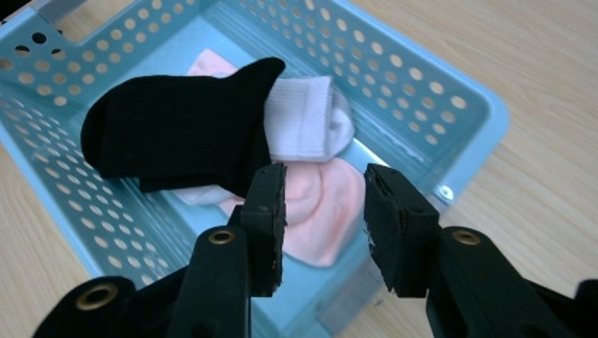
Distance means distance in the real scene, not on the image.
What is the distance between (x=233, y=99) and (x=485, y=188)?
198 mm

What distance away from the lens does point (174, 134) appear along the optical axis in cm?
22.6

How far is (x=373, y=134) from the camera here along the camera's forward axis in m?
0.245

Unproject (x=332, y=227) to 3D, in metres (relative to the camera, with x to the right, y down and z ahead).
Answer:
(0.023, 0.041, 0.213)

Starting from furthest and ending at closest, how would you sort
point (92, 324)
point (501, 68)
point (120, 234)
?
point (501, 68)
point (120, 234)
point (92, 324)

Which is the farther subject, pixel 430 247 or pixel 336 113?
pixel 336 113

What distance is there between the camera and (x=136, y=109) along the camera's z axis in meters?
0.230

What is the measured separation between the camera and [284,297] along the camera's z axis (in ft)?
0.698

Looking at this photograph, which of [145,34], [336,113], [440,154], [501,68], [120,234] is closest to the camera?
[120,234]

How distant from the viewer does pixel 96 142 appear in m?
0.237

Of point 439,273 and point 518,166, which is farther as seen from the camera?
point 518,166

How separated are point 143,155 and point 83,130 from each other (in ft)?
0.205

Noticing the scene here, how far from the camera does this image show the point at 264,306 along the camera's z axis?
0.212 metres

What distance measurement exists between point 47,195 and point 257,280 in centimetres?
15.6

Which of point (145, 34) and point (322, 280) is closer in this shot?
point (322, 280)

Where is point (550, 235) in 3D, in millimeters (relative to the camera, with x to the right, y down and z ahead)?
(175, 47, 211)

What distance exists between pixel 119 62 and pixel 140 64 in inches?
0.75

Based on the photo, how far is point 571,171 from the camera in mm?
224

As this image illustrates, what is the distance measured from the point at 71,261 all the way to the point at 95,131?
0.104 m

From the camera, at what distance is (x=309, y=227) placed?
0.705ft

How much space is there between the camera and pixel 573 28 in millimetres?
264

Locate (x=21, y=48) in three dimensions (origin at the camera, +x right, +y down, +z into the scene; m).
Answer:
(-0.205, -0.089, 0.226)

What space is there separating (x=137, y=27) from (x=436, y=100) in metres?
0.259
